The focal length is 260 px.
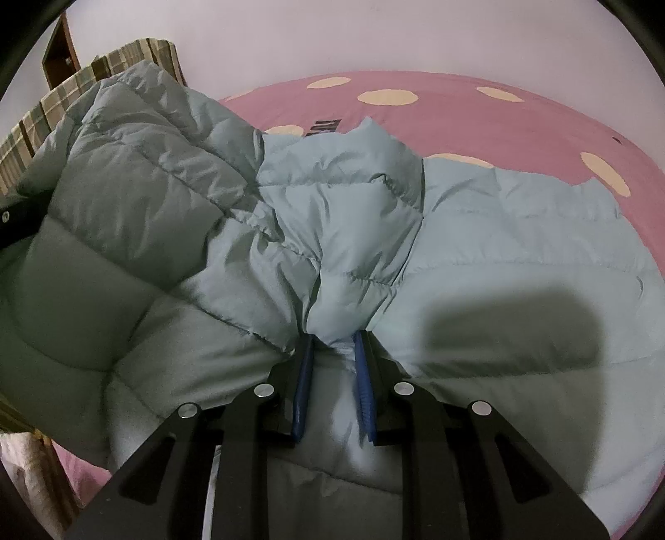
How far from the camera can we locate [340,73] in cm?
55.9

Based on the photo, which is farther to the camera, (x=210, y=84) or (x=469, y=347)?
(x=210, y=84)

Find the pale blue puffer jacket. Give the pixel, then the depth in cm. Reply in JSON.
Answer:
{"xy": [499, 249], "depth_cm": 11.3}

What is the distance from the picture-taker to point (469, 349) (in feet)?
0.308

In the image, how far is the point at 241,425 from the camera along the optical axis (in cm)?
5.8

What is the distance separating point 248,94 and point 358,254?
0.814m

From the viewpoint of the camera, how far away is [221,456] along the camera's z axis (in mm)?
47

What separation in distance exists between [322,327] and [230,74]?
102.2 centimetres

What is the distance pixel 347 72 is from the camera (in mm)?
555

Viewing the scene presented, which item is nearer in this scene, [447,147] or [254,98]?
[447,147]

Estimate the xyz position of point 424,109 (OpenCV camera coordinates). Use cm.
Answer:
(14.2, -27.3, 32.0)

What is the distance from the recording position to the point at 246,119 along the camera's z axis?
42.9 cm

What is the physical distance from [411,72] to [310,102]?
1.113 feet

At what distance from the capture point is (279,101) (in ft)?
1.532

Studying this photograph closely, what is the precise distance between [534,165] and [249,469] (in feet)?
1.153

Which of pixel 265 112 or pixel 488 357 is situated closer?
pixel 488 357

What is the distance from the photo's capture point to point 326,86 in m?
0.483

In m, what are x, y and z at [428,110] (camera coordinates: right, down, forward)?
(0.146, -0.269, 0.316)
